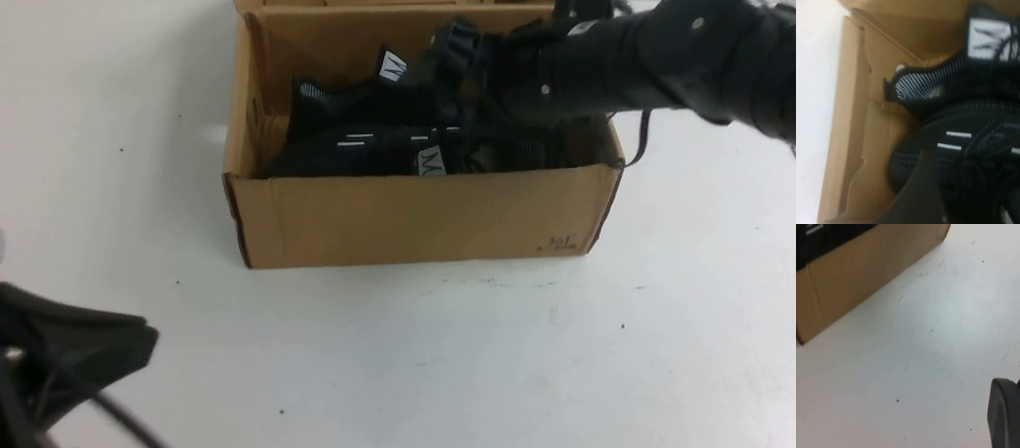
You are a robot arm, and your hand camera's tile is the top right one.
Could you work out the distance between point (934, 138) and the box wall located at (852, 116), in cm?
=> Approx. 8.3cm.
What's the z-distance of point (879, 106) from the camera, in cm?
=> Approx. 29.8cm.
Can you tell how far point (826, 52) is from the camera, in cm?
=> Approx. 56.2cm.
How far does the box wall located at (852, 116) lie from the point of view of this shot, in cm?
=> Approx. 26.9cm.
